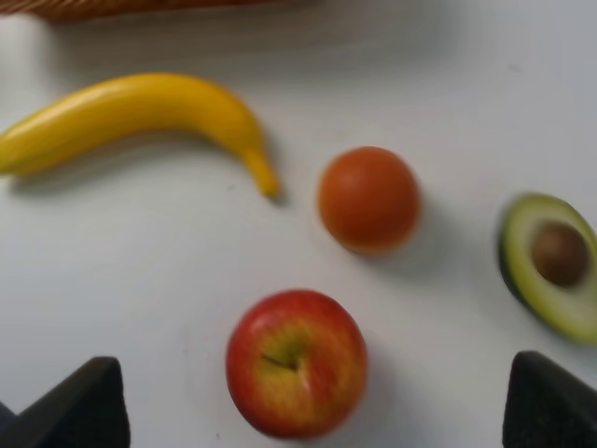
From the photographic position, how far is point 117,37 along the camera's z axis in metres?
0.43

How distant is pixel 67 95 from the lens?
390 millimetres

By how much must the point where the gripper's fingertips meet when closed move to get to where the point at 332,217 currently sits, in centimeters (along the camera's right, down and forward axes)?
(1.7, -3.5, 21.9)

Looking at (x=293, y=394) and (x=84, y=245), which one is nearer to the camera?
(x=293, y=394)

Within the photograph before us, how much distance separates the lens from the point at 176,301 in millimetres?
385

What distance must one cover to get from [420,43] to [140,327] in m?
0.29

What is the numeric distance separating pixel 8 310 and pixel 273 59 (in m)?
0.26

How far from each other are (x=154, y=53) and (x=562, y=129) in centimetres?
30.7

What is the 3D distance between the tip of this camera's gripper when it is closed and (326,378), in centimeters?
17.9

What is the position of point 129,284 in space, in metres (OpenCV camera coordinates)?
(-0.117, 0.040, 0.388)

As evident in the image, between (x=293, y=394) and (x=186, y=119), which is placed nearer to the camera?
(x=293, y=394)

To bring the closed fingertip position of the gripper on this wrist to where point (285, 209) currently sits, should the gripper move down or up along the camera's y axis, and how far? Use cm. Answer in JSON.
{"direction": "up", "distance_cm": 4.1}

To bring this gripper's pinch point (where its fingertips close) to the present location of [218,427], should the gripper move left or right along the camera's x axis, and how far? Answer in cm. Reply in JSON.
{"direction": "left", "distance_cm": 5.4}

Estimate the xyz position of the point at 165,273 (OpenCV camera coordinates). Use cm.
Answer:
(-9.2, 3.3, 39.0)

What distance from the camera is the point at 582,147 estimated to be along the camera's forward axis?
0.41 meters

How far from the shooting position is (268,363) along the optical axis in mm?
292

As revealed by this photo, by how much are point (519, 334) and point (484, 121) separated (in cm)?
15.3

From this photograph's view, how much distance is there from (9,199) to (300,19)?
25.1 cm

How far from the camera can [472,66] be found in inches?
16.89

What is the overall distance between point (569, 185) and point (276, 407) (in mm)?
263

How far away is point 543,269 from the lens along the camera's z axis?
34.1cm

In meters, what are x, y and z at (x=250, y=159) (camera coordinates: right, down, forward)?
(-0.034, -0.045, 0.388)

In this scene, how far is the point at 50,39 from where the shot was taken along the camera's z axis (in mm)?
435

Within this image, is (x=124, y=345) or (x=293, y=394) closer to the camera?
(x=293, y=394)

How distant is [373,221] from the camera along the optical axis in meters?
0.34
